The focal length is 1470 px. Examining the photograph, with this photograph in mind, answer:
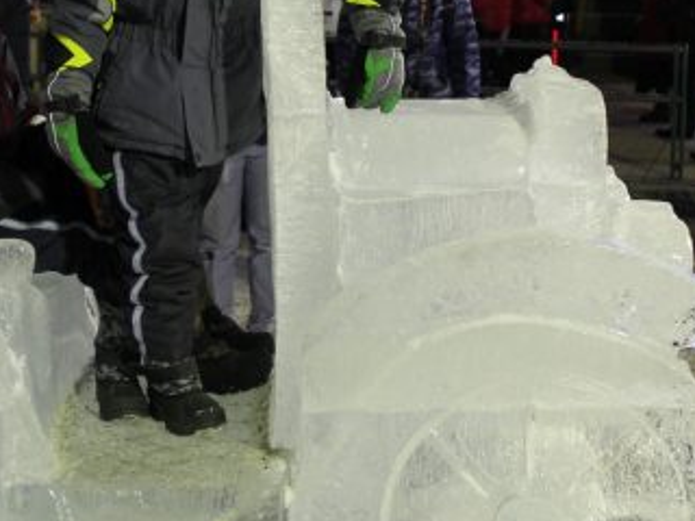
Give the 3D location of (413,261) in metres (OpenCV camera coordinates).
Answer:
(0.13, 0.00, 2.95)

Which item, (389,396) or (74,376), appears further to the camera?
(74,376)

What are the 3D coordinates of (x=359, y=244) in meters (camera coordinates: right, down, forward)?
(0.02, -0.04, 3.13)

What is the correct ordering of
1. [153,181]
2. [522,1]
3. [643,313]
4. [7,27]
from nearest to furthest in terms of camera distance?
[643,313] < [153,181] < [7,27] < [522,1]

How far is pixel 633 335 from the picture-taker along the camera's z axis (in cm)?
291

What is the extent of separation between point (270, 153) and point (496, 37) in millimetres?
9435

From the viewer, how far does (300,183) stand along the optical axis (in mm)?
3030

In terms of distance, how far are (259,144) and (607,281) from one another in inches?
61.1

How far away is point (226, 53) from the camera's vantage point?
3.49 meters

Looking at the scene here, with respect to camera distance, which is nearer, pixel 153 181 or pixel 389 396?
pixel 389 396

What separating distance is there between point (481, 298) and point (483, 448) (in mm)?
300

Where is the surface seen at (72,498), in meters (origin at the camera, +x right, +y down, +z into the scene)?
(-0.58, 0.50, 3.11)

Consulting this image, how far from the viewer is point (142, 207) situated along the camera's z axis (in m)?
3.52

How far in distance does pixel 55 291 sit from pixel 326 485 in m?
1.06

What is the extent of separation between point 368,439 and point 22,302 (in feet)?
2.70

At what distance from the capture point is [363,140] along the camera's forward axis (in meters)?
3.15

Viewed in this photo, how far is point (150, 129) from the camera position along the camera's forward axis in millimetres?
3416

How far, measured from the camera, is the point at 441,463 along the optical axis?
9.74 feet

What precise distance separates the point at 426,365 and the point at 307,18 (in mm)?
753

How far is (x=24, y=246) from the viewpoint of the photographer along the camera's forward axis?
3.26 meters

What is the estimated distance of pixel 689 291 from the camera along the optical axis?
2.89 metres

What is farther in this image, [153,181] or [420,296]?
[153,181]

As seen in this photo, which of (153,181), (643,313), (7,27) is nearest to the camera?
(643,313)
